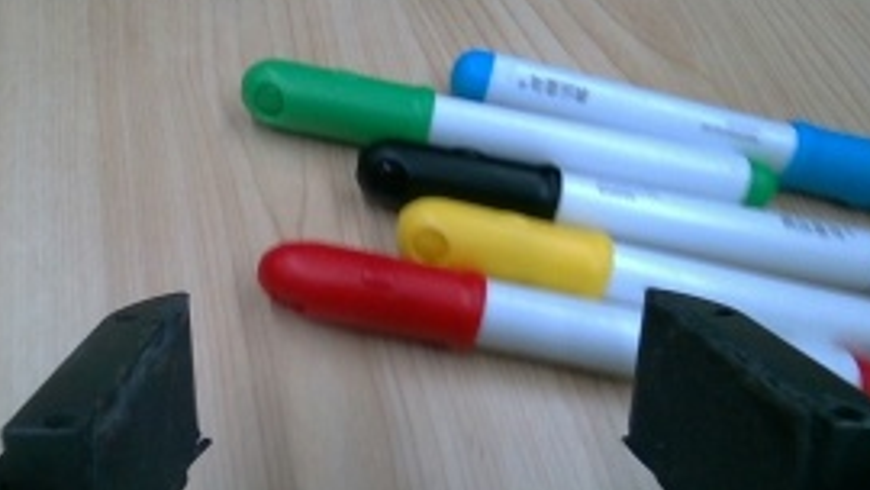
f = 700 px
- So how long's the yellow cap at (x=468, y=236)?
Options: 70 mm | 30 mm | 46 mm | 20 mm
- 46 mm
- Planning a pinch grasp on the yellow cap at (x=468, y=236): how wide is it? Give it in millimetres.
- 15 mm
